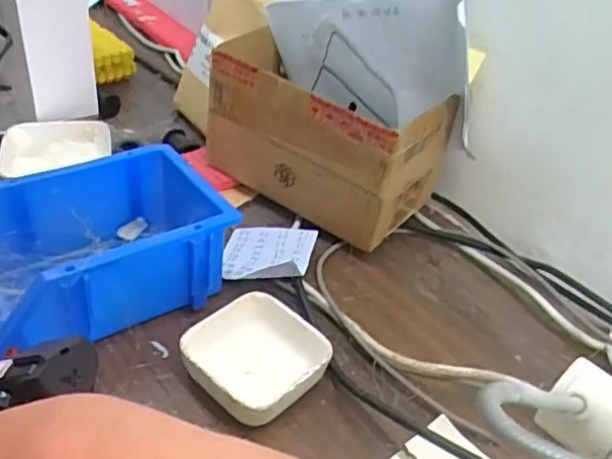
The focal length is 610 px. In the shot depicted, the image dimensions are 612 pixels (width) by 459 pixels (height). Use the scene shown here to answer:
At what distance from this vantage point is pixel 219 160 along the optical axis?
607mm

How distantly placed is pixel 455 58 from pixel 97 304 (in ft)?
1.16

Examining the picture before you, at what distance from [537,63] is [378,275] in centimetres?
23.4

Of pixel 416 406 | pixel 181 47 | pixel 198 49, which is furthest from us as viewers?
pixel 181 47

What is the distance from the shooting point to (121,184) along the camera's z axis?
1.643ft

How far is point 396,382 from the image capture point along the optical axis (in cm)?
44.2

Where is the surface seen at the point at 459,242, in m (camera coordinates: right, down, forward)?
(0.144, 0.013, 0.576)

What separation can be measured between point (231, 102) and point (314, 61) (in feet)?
0.31

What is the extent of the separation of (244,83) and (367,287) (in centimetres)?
20.9

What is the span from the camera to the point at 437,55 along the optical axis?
529 mm

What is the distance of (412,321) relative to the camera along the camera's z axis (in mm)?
506

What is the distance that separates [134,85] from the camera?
80.7cm

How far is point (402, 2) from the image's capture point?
0.51m

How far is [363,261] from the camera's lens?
546mm

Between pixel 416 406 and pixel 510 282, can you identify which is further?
pixel 510 282

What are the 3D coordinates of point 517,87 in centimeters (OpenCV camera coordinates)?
(19.1, -12.8, 55.3)

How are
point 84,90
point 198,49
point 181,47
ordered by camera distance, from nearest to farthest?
point 198,49
point 181,47
point 84,90

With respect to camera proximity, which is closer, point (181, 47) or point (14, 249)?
point (14, 249)

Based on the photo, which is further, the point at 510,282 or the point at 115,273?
the point at 510,282

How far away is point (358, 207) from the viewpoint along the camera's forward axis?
20.30 inches

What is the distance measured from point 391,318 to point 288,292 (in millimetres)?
87

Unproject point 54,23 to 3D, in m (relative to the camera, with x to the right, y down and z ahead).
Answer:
(-0.350, -0.288, 0.855)

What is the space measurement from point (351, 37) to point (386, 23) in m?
0.04
